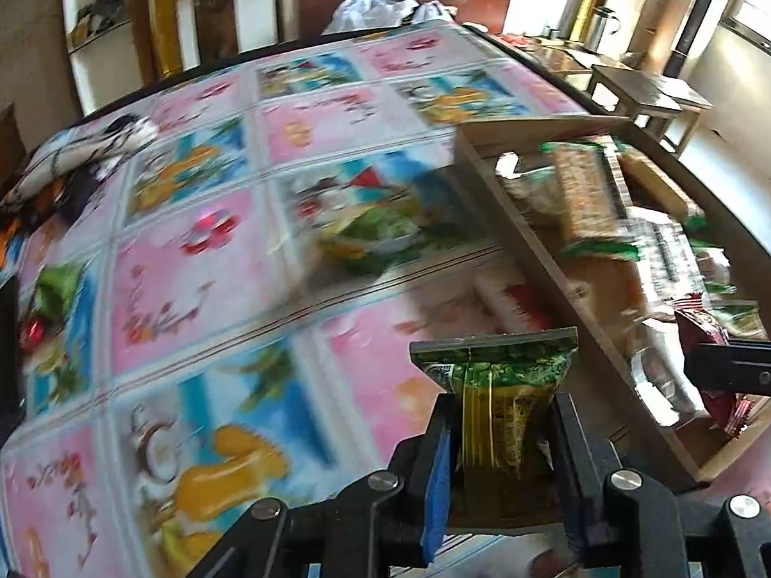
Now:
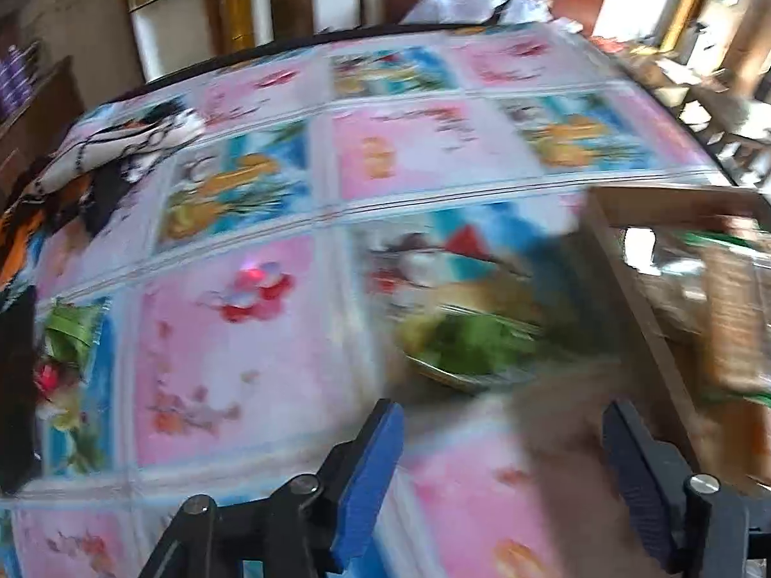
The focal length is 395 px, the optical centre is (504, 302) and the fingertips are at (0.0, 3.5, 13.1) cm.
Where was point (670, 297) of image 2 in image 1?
[531, 190]
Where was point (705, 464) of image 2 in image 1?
[580, 310]
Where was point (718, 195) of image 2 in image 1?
[578, 122]
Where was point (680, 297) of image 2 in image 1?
[540, 189]
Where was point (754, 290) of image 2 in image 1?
[600, 172]
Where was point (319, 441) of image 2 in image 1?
[258, 319]
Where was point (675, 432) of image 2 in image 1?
[546, 285]
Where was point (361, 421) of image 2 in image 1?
[290, 301]
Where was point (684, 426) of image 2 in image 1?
[550, 275]
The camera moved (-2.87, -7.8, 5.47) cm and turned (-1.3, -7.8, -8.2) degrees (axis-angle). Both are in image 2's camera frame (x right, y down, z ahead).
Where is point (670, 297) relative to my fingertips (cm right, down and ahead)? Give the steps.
In image 1: (531, 190)
Lens distortion: small
Corrected for the turn = (531, 190) rotated by (1.3, 7.8, 8.2) degrees = (603, 187)
Shift in y = 187 − 297 = -110 px
Pixels from centre = 187 − 302 = -115 px
Depth = (focal length × move down − pixels from centre × move ahead) / shift = (395 × (-7.8) − (-115) × 5.47) / (-110) = (-3081 − (-629.05)) / (-110) = -2451.95 / (-110) = 22.3 cm
Right of the camera ≈ 10.0 cm
Down from the camera ≈ -0.3 cm
Offset = (right, down, depth) − fingertips = (10.0, -0.3, 22.3) − (0.0, 3.5, 13.1) = (10.0, -3.8, 9.2) cm
Between the fingers? no
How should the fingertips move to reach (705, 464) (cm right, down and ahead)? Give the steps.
In image 1: (580, 310)
Lens distortion: too large to triangulate
Estimated depth ≈ 15.3 cm
Right of the camera ≈ 9.3 cm
Down from the camera ≈ 7.5 cm
Offset = (right, down, depth) − fingertips = (9.3, 7.5, 15.3) − (0.0, 3.5, 13.1) = (9.3, 4.0, 2.2) cm
Between the fingers? no
